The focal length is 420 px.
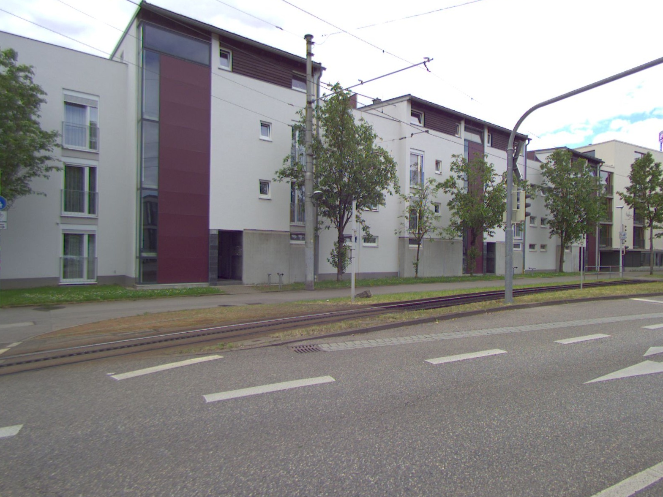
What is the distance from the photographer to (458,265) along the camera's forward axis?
28.9 meters

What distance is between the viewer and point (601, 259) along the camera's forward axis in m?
43.7

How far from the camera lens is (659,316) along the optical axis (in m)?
9.56

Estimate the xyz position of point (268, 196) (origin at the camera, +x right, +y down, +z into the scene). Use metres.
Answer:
(-3.04, -2.42, 20.50)

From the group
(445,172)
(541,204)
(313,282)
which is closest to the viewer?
(313,282)

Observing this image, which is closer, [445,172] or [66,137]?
[66,137]

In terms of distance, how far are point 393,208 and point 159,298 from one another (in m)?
15.4

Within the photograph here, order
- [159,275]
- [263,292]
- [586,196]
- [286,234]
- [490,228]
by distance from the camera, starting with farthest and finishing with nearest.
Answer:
1. [586,196]
2. [490,228]
3. [286,234]
4. [159,275]
5. [263,292]

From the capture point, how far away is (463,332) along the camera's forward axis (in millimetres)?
7910

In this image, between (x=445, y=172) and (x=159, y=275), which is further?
(x=445, y=172)

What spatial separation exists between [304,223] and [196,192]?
4874 mm

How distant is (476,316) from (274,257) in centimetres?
1284

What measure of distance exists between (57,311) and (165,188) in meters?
7.08

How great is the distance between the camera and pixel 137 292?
601 inches

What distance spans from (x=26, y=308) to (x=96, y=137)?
346 inches

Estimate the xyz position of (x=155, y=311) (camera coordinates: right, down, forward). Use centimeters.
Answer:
(-472, 163, 1155)

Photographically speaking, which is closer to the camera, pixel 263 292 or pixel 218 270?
pixel 263 292

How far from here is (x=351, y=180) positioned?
19.8 meters

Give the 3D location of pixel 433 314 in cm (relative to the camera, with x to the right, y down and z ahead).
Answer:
(231, 142, 920)

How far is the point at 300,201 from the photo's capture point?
20.5 m

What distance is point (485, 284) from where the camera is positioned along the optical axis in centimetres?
1936

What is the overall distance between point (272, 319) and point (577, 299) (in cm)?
975

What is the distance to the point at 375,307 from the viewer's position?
456 inches
